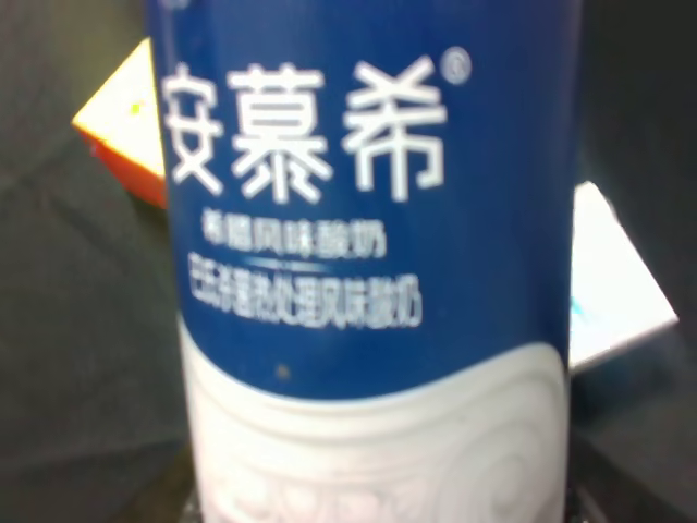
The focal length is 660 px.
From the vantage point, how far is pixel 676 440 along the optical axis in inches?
11.39

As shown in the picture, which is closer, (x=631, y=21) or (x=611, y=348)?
(x=611, y=348)

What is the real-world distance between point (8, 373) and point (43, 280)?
1.78 inches

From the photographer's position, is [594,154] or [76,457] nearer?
[76,457]

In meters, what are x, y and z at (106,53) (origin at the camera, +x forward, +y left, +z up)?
(0.368, 0.134, 0.115)

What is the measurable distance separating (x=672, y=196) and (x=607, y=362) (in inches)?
3.78

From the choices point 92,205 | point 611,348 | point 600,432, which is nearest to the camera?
point 611,348

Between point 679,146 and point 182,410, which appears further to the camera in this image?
point 679,146

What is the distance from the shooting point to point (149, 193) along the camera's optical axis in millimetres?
314

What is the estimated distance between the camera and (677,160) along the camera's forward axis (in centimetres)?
34.4

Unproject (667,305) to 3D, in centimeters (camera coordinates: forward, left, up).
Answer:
(26.1, -12.3, -1.7)

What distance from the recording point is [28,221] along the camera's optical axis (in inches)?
13.05

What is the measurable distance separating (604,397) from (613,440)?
1.9 cm

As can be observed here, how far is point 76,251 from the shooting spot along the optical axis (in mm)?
325

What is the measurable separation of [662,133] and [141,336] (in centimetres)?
28.2

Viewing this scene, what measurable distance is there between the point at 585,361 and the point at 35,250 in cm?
25.7

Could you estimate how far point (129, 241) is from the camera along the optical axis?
0.325m

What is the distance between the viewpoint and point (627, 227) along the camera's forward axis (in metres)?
0.329

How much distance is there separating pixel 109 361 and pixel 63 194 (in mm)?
92

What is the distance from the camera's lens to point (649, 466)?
28.5 centimetres

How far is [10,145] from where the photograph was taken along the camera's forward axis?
0.348 metres

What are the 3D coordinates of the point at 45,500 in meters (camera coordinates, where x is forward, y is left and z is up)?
(0.283, 0.129, -0.100)

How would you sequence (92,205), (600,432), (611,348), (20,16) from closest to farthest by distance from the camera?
1. (611,348)
2. (600,432)
3. (92,205)
4. (20,16)
